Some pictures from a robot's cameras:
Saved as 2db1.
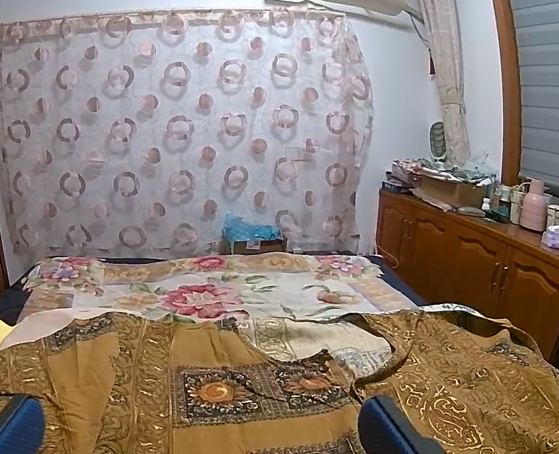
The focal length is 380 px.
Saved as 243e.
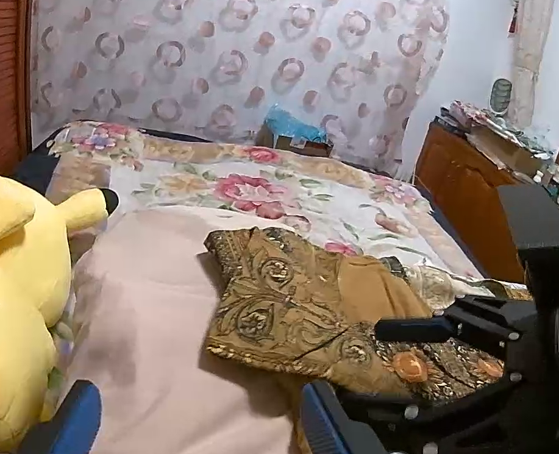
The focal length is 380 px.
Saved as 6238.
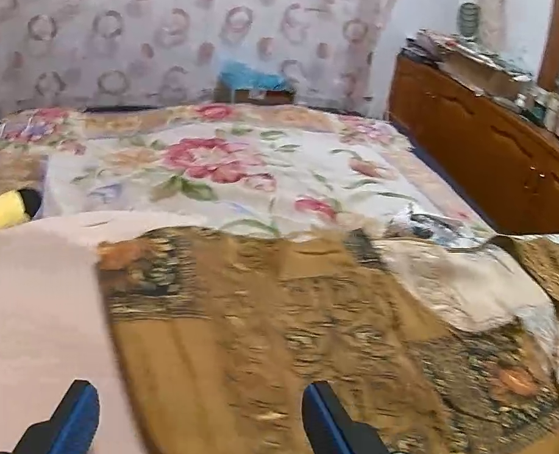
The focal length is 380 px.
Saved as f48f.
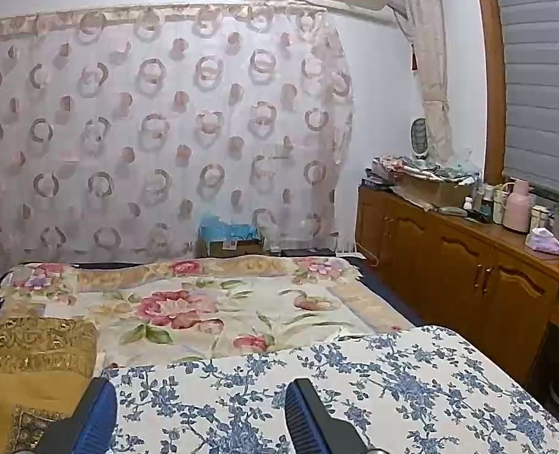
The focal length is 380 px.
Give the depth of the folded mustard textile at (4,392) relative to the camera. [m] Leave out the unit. 0.25
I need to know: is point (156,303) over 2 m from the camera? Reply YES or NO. NO
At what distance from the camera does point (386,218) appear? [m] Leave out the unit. 2.19
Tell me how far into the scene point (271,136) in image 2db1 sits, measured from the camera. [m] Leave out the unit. 2.19
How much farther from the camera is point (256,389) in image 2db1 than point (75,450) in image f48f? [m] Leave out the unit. 0.28
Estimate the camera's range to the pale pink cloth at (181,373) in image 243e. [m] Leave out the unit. 0.18
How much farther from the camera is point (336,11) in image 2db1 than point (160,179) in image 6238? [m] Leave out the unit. 1.26
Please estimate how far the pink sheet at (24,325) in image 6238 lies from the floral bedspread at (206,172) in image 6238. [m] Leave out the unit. 0.78
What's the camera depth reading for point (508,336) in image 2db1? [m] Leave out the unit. 0.45
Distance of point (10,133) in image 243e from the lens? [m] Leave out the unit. 0.84
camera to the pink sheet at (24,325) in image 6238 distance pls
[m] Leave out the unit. 0.14
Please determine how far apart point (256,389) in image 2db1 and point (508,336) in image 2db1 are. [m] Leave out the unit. 0.37
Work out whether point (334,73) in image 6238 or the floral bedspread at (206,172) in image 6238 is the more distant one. point (334,73) in image 6238
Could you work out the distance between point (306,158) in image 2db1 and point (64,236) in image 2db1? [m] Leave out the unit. 1.52
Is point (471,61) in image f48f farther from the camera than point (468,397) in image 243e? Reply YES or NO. YES
